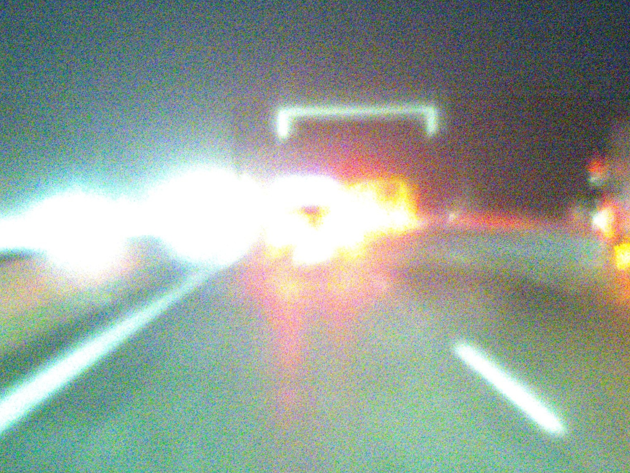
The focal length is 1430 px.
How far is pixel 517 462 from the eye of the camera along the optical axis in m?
8.35

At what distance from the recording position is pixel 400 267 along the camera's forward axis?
30.9 m

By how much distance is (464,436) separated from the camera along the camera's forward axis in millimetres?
9324

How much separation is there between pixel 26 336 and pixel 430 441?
24.5 feet

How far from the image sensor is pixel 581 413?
10.0 meters

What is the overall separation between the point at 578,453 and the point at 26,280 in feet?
31.2

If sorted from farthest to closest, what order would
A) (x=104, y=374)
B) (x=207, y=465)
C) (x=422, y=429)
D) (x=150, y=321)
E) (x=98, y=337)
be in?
(x=150, y=321) → (x=98, y=337) → (x=104, y=374) → (x=422, y=429) → (x=207, y=465)

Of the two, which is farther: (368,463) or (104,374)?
(104,374)

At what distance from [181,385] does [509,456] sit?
3931 millimetres

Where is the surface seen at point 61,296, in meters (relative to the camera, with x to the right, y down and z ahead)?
(-3.32, 0.78, 18.65)

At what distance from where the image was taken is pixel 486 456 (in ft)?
28.1

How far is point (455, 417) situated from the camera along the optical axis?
10.0 metres

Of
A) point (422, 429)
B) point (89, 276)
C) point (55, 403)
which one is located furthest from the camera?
point (89, 276)

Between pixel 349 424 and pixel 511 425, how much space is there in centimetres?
112

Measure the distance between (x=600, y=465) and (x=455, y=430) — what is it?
4.52 feet

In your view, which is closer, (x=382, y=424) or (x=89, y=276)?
(x=382, y=424)

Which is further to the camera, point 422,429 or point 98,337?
point 98,337

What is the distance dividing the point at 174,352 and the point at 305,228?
16.9 metres

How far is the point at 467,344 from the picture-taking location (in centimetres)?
1565

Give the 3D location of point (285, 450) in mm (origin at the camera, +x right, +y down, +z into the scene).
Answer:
(-178, 1305, 8788)

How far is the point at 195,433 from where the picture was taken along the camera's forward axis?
941 cm

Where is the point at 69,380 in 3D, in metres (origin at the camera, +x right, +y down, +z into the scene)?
(-2.12, 1.23, 12.30)

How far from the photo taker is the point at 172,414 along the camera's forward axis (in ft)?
33.2
